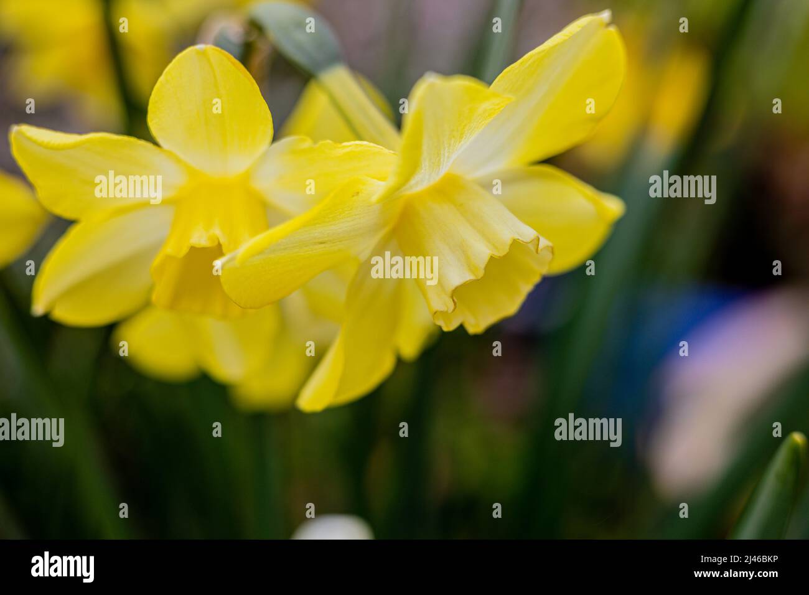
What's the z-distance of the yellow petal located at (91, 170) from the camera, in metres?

Approx. 0.217 m.

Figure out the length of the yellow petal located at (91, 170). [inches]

Approx. 1.3 in.

